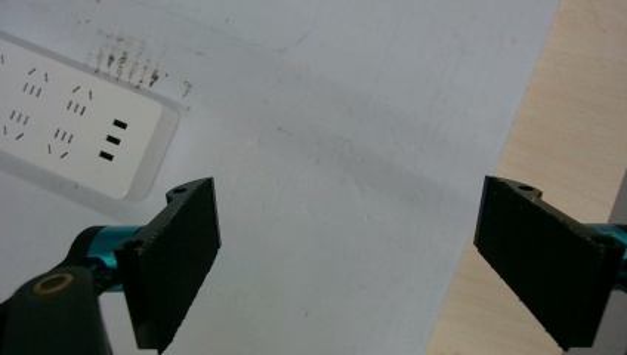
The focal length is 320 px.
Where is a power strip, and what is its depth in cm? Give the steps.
Location: (86, 129)
Edge pixels: (51, 170), (91, 75)
Size in the image = sqrt((91 - 51)^2 + (170 - 75)^2) = 103 px
Physical size: about 8.5 cm
Distance = focal length * physical size / size in the image = 320 * 8.5 / 103 = 26.4 cm
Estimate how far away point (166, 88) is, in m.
0.291
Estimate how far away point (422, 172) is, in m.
0.273
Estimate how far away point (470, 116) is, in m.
0.274
